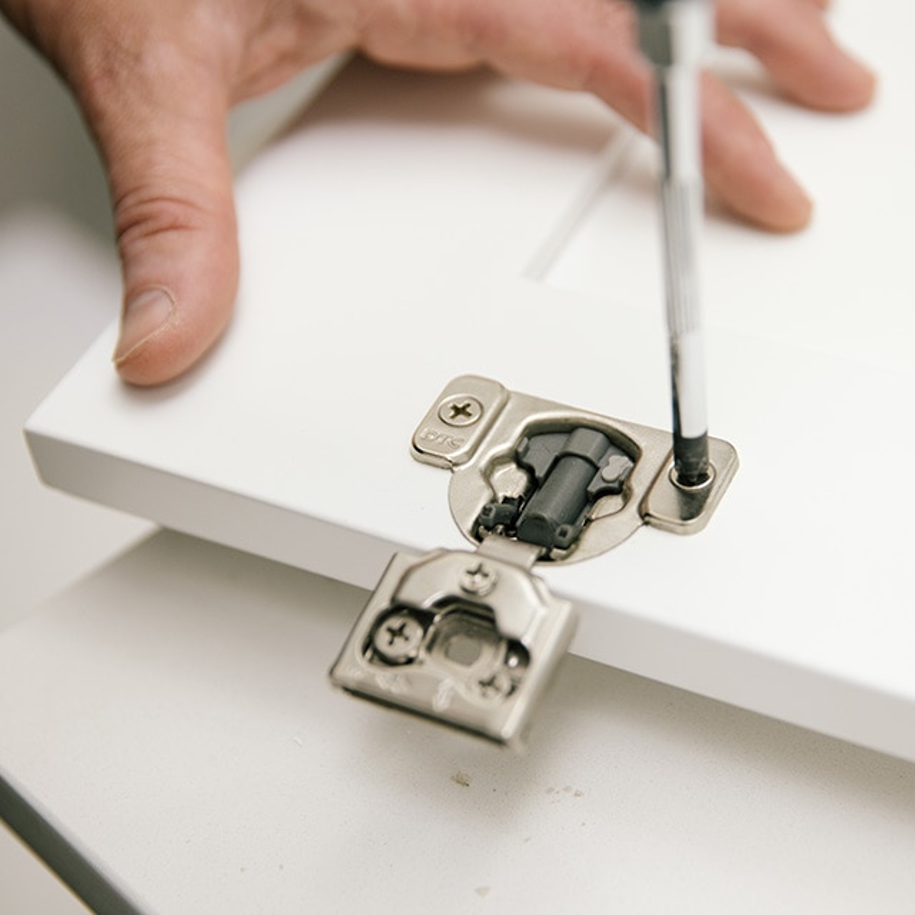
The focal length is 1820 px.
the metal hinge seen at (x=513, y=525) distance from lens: 31.8 cm
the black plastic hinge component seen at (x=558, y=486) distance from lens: 31.8 cm
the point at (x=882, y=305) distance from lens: 36.1 cm
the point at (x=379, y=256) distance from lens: 37.1 cm
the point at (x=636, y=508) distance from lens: 31.6 cm
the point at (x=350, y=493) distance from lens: 32.6 cm
